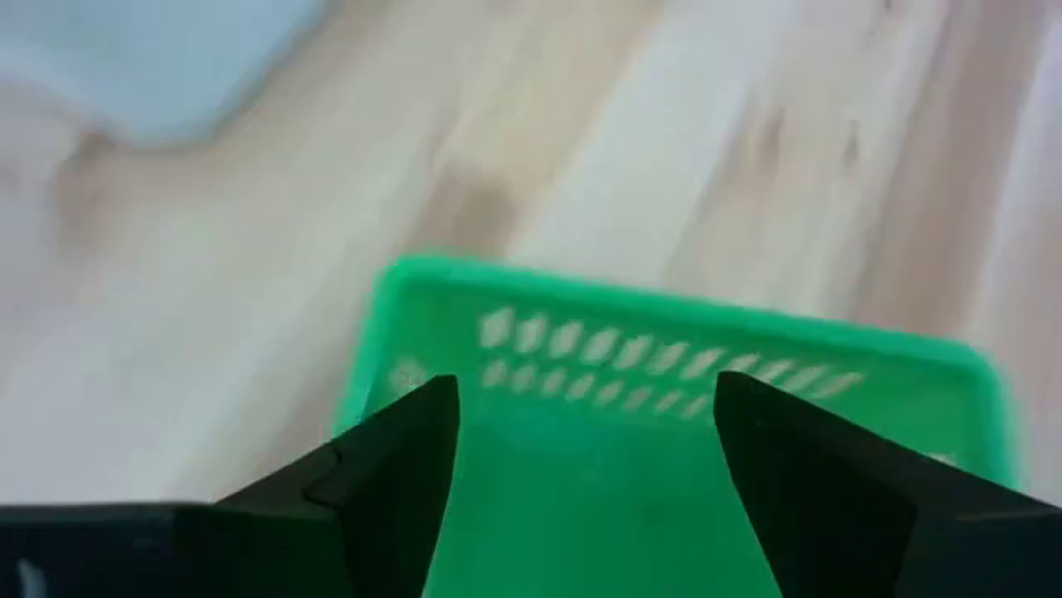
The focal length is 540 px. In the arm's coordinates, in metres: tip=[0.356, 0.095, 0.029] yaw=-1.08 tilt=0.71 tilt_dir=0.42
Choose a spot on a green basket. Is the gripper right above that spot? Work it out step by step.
Green basket: pixel (594, 512)
Spot straight below the gripper: (567, 422)
Gap right in the image ~ 0.007 m
Gap up in the image ~ -0.022 m
Image right, in the arm's axes = (cos(yaw), sin(yaw)) = (cos(-1.08), sin(-1.08)) = (0.471, -0.882)
Image up, in the arm's axes = (-sin(yaw), cos(yaw)) = (0.882, 0.471)
Move = gap right * image right + gap up * image up = 0.007 * (0.471, -0.882) + (-0.022) * (0.882, 0.471) = (-0.016, -0.017) m
New position = tip + move = (0.356, 0.095) + (-0.016, -0.017) = (0.340, 0.078) m
Length of the move = sqrt((-0.016)**2 + (-0.017)**2) = 0.023 m
Lined up (within 0.02 m)? 0.023 >= 0.02, so no
